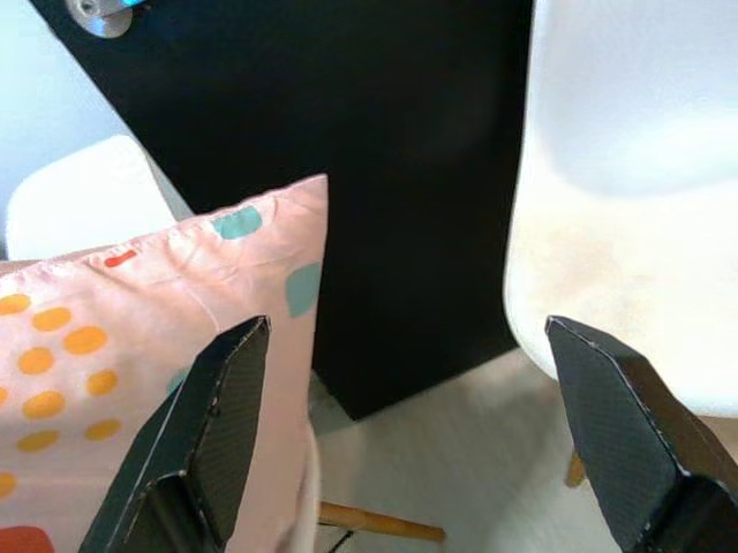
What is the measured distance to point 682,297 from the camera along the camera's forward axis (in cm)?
48.3

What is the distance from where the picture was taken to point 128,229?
487 millimetres

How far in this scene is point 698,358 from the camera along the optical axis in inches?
16.81

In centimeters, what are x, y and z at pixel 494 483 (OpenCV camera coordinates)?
(22.0, 38.4, 83.9)

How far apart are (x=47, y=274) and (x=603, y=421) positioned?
1.006 feet

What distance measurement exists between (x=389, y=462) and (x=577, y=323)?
90.9cm

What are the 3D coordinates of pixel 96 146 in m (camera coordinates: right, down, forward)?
(-0.289, -0.129, 0.490)

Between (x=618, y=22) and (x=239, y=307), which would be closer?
(x=239, y=307)

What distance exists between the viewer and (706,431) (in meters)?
0.074

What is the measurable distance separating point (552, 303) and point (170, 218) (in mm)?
418

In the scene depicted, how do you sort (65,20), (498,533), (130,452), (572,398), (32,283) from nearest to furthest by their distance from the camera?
1. (130,452)
2. (572,398)
3. (32,283)
4. (65,20)
5. (498,533)

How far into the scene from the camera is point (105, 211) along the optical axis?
0.495 meters

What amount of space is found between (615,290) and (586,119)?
9.54 inches

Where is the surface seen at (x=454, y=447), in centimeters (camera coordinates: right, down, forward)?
(16.2, 34.6, 90.9)

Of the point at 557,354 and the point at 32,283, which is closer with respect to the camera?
the point at 557,354

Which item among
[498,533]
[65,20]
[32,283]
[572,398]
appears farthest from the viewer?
[498,533]

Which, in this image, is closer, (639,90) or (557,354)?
(557,354)

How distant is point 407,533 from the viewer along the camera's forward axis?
75.9cm

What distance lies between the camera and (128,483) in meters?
0.068

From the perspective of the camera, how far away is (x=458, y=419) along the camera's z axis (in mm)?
953

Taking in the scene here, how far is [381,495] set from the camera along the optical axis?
885 millimetres

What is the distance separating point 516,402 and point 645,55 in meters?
0.645

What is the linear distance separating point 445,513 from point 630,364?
0.853 metres
